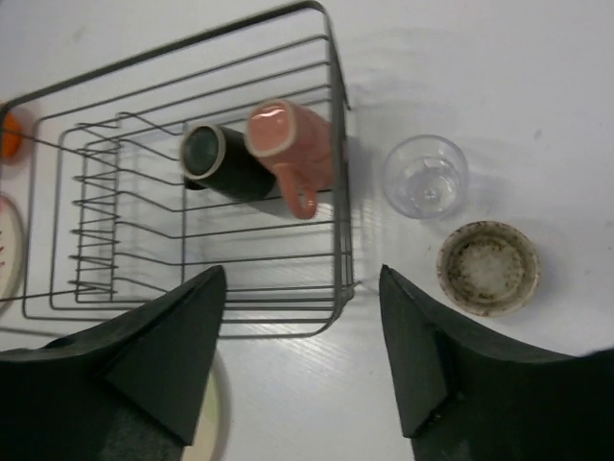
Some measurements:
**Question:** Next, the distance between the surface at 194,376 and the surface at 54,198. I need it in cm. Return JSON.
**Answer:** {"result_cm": 55.5}

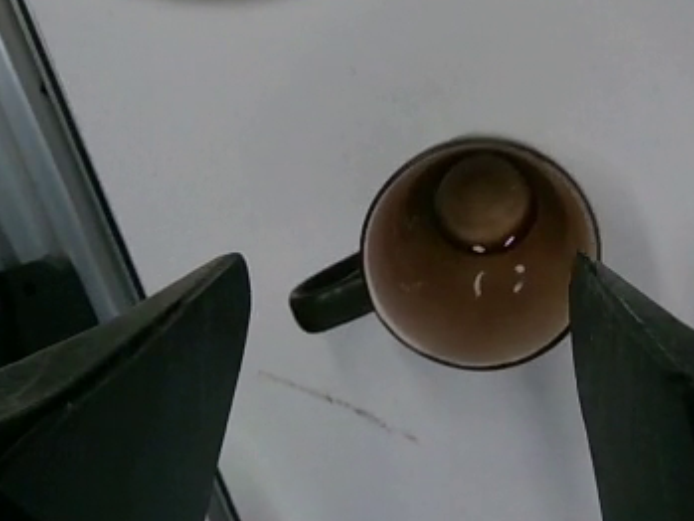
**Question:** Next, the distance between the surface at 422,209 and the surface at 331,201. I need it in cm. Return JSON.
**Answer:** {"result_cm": 3.8}

